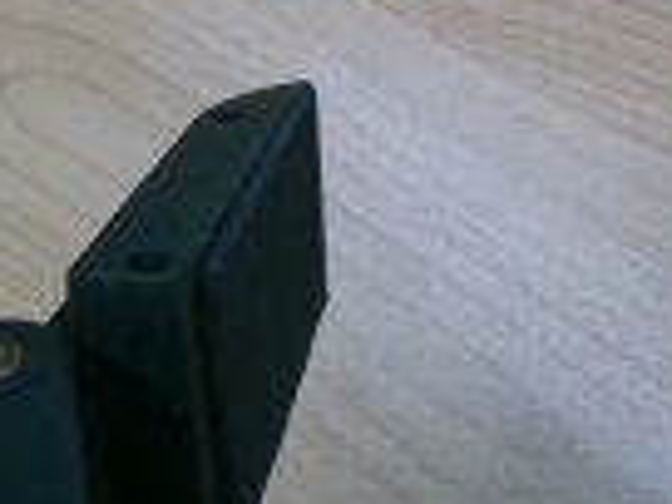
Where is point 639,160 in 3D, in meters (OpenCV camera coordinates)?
(0.046, -0.014, 0.156)

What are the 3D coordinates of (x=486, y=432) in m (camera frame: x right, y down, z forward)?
(0.019, 0.023, 0.138)

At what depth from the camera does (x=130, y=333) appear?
0.07 metres

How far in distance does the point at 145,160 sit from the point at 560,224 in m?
0.06

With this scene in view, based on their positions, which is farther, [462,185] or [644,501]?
[462,185]

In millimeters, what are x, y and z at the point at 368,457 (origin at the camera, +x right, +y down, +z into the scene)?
(5, 25, 138)

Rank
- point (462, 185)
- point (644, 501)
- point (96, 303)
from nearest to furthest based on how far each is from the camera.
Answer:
1. point (96, 303)
2. point (644, 501)
3. point (462, 185)

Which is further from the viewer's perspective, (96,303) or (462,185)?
(462,185)

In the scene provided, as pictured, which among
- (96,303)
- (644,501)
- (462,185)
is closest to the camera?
(96,303)

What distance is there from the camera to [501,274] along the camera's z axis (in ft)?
0.49

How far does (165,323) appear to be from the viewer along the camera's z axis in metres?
0.07

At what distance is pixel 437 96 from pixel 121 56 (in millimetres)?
51

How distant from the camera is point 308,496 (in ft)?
0.45

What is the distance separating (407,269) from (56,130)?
0.06 meters

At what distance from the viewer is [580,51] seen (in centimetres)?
16.8

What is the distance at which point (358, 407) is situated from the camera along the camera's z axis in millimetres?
142

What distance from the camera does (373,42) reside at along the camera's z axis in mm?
173

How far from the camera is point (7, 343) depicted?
0.07 meters

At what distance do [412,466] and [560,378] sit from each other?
0.02m

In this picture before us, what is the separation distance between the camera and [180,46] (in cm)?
17.7
